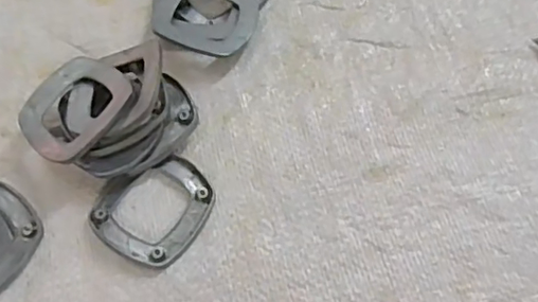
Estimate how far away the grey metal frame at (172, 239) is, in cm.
33.7
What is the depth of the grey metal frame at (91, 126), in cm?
34.8
